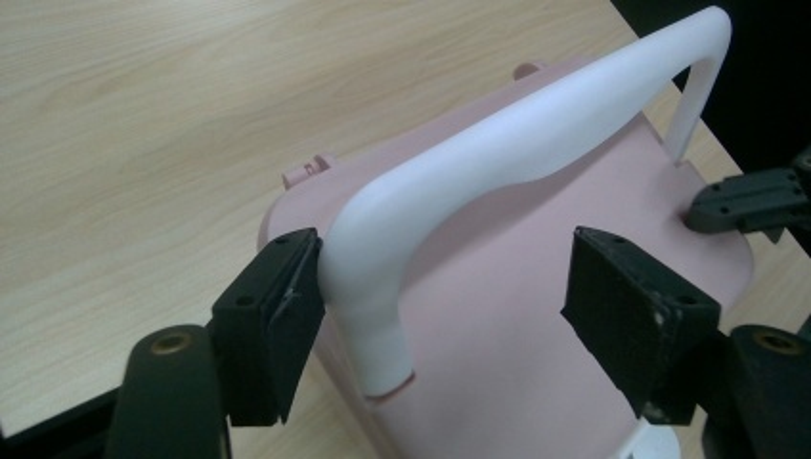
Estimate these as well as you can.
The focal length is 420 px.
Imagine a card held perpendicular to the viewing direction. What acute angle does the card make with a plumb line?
Approx. 65°
